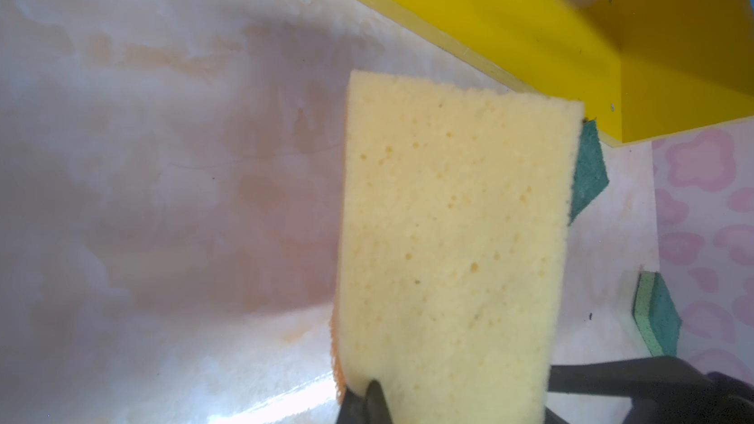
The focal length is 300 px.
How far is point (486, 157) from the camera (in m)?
0.086
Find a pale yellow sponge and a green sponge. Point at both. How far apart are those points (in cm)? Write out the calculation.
Pale yellow sponge: pixel (461, 159), depth ≈ 8.6 cm
Green sponge: pixel (657, 317), depth ≈ 40.0 cm
Gap across the image ≈ 38.5 cm
Depth gap = 40.0 − 8.6 = 31.4 cm
Distance = √(gap across the image² + depth gap²) = √(38.5² + 31.4²) = 49.7 cm
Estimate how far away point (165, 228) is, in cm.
13.0
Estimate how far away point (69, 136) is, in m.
0.115
